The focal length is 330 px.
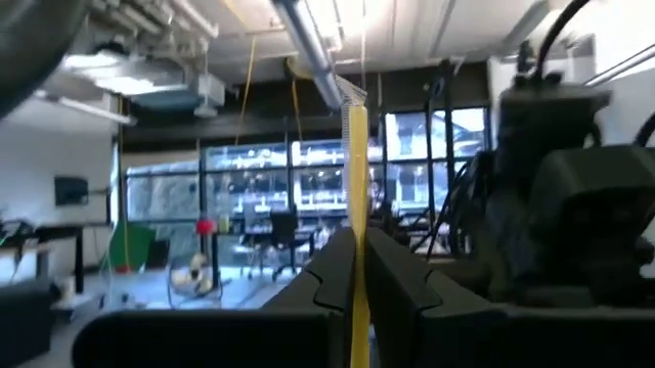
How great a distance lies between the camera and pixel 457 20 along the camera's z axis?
11.014ft

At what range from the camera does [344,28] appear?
11.070ft

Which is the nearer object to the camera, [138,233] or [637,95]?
[637,95]

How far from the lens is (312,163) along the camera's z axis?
4.46m

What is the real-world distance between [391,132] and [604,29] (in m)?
2.33

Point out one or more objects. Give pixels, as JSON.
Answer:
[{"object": "yellow utensil", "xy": [357, 175]}]

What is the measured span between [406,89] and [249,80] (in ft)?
7.08

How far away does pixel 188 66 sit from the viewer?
3.91 m

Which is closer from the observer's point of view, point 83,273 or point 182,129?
point 83,273

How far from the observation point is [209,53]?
3918 mm

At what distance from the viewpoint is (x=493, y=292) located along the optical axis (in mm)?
201

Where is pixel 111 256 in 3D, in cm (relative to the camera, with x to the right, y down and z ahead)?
(-301.5, 94.7, 452.6)

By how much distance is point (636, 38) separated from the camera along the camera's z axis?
2.88 m

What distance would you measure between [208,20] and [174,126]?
1.96 m

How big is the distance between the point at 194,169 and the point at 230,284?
69.07 inches

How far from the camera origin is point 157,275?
438.7 cm

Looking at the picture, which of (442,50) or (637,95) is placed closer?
(637,95)

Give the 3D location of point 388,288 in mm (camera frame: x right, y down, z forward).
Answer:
(13, 23, 76)
